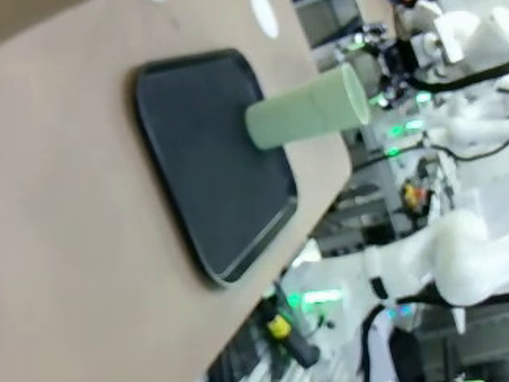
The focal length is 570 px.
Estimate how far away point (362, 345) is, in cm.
124.0
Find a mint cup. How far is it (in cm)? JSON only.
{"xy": [326, 105], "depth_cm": 74.5}
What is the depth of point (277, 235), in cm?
77.3
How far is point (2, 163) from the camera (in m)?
0.398
